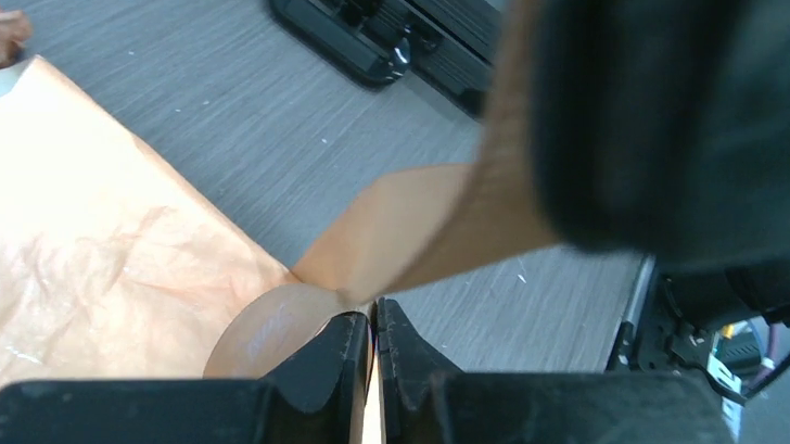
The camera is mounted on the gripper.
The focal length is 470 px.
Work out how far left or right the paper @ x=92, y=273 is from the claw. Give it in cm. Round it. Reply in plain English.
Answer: I'd say 13 centimeters left.
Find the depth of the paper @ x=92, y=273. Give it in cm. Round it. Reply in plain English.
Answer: That's 21 centimeters.
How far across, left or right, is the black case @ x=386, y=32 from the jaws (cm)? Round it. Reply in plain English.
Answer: About 1 centimeter right.
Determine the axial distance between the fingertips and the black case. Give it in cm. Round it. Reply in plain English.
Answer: Roughly 33 centimeters ahead of the tips.
